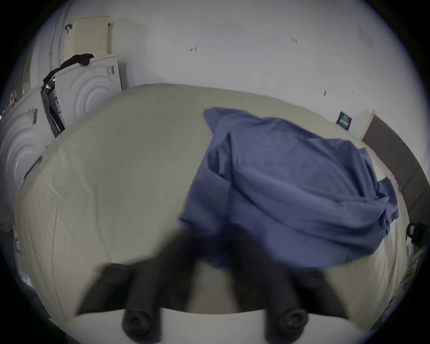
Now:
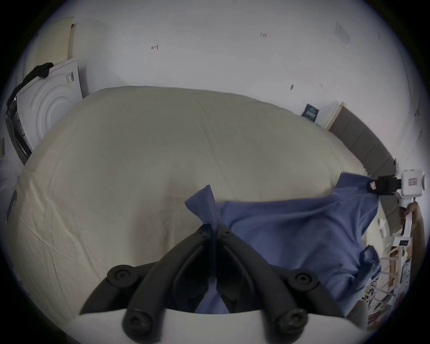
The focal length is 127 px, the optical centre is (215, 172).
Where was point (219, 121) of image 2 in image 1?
[258, 113]
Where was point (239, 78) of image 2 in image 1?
[274, 82]
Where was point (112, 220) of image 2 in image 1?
[138, 177]
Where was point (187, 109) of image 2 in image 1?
[226, 101]
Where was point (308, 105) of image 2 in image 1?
[341, 112]
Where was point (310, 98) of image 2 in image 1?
[343, 106]
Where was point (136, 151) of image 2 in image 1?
[176, 125]
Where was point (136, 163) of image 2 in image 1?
[175, 133]
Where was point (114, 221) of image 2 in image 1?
[139, 177]
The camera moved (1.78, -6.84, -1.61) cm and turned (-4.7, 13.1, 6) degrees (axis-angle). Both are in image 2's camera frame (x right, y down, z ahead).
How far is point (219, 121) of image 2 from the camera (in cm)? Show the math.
Match in image 1: (258, 113)
Lens distortion: too large to triangulate
Depth ≈ 39.5 cm
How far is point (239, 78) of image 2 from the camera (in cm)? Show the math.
Match in image 1: (274, 82)
Lens distortion: too large to triangulate
Depth ≈ 67.7 cm
